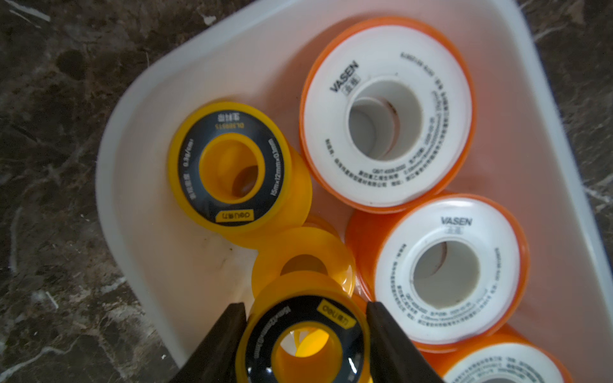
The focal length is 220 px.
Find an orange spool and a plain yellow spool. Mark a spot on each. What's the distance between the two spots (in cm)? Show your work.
Orange spool: at (454, 302), depth ≈ 10.0 cm
Plain yellow spool: at (303, 248), depth ≈ 11.5 cm
Offset across the image ≈ 7.3 cm
Depth offset = 11.5 − 10.0 = 1.5 cm
Straight-line distance = √(offset across the image² + depth offset²) = √(7.3² + 1.5²) = 7.5 cm
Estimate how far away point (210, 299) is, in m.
0.104
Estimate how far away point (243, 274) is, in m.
0.135
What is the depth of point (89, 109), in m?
0.131
